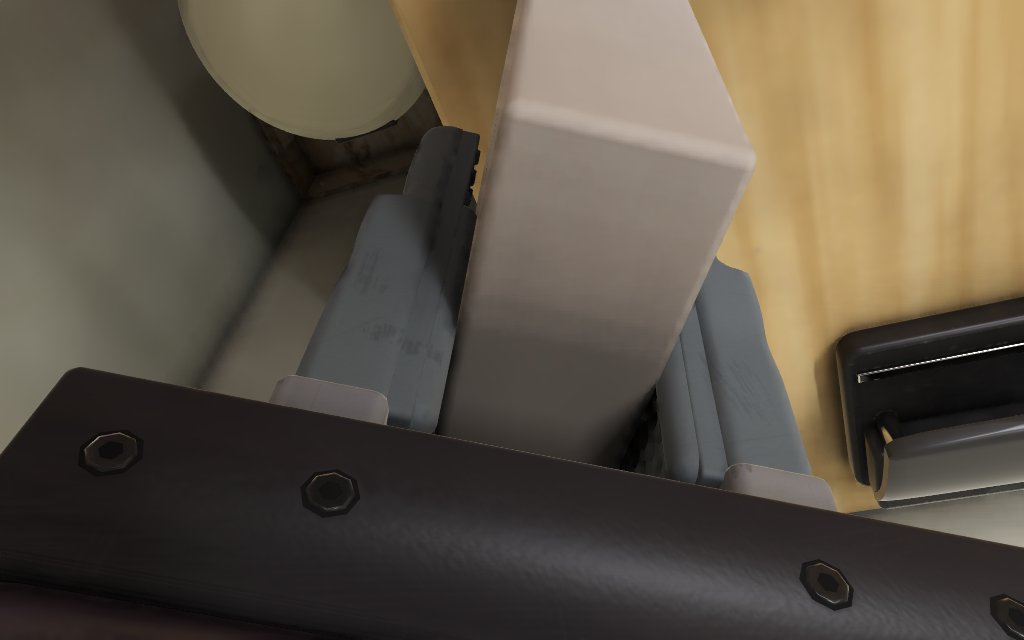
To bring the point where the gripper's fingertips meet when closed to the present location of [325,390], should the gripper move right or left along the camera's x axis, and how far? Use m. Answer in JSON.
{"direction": "left", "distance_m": 0.028}

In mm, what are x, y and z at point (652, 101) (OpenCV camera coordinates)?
(16, -25, 85)

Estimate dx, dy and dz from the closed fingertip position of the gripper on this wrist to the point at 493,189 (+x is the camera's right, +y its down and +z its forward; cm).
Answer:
(-1.0, 0.7, -6.8)

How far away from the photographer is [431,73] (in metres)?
0.298

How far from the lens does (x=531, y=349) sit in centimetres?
9.8

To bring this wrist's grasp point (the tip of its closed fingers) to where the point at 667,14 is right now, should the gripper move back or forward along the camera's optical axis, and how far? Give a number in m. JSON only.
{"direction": "back", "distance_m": 0.037}

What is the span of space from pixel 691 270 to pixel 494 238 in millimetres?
24

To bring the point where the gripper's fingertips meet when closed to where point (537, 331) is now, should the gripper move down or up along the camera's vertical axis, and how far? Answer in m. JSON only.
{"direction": "down", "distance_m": 0.023}

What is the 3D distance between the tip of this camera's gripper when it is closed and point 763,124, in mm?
186

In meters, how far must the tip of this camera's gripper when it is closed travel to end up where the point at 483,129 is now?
0.171

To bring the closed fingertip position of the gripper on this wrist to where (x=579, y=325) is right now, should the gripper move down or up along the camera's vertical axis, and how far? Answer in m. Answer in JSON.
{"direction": "down", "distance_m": 0.022}

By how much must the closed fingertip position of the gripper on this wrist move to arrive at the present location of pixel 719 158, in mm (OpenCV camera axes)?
(14, 4, -72)

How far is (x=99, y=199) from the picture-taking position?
76.7 centimetres

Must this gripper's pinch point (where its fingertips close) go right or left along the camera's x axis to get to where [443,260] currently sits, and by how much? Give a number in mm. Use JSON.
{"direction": "left", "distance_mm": 18}

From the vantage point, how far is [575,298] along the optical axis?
0.302ft

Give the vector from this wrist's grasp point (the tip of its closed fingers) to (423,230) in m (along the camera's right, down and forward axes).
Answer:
(-0.021, 0.008, -0.041)

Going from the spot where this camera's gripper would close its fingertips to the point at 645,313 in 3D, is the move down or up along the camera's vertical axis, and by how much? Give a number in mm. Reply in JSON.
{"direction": "down", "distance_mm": 21}

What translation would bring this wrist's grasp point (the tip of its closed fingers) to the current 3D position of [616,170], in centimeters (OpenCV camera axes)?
(0.4, 0.5, -7.1)

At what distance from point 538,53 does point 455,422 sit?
0.051 meters
